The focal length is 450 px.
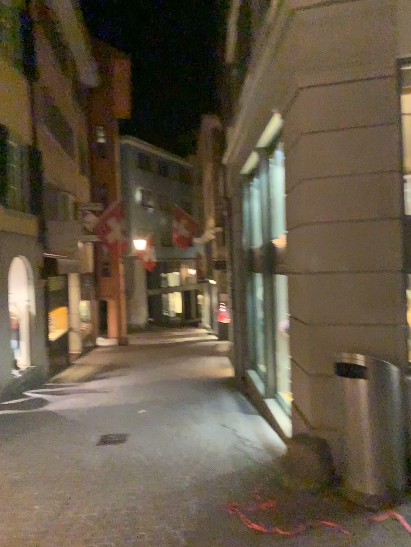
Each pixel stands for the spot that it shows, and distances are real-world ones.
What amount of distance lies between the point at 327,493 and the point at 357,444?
0.60m

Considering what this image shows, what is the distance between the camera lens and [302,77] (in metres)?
4.22

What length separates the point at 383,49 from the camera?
3.94 metres

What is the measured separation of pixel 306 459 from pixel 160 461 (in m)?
1.72

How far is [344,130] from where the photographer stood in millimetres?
4086

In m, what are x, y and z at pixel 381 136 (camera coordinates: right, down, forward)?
(1.55, -1.15, 4.00)

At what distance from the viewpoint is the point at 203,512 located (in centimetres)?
368

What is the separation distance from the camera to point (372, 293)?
4051 millimetres

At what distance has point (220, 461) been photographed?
15.8ft

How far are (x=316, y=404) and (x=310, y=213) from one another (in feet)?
5.86

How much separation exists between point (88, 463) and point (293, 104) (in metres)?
4.31

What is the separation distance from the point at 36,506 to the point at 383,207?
13.2 ft

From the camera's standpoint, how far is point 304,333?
4.39 meters

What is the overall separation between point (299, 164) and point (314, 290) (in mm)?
1188

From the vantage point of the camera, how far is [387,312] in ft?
13.2

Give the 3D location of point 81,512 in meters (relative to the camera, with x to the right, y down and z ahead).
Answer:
(-1.04, 2.07, 3.83)

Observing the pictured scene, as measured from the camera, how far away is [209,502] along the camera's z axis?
3.87 m

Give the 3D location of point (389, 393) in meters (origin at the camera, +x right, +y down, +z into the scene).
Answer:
(1.48, 1.01, 3.65)
